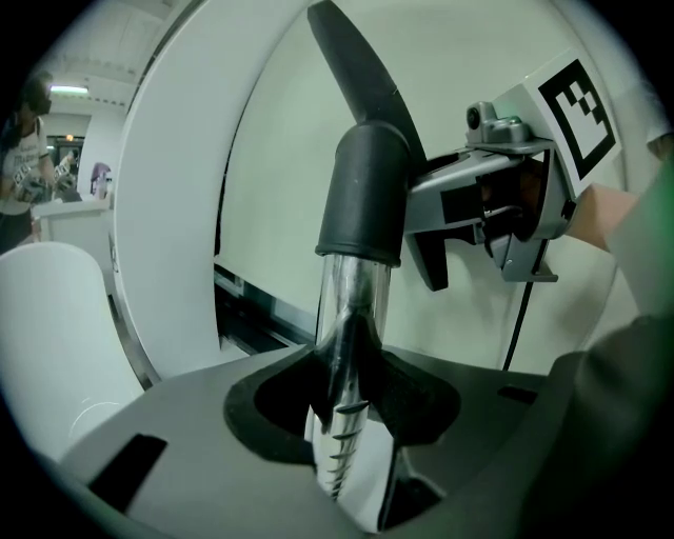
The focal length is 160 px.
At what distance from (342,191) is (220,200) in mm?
342

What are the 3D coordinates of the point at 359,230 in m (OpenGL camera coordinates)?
(0.009, 0.015, -0.063)

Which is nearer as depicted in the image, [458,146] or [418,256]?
[418,256]

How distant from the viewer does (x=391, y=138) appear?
0.204 ft

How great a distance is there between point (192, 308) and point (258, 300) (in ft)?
1.148

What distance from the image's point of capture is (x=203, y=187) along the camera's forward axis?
0.761 feet

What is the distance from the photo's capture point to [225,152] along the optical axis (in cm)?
23.7

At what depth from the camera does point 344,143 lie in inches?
2.72

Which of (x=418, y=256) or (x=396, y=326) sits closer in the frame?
(x=418, y=256)

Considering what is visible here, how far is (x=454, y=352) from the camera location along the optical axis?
0.182m

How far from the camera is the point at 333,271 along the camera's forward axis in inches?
3.16

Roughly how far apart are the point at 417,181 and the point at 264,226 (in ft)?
0.769

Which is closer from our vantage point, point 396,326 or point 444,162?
point 444,162

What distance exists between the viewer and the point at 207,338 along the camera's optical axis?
0.337m

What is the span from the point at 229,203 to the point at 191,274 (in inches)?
6.63

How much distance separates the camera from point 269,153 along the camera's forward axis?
0.218m

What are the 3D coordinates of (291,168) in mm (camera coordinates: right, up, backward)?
(-69, 147, -209)
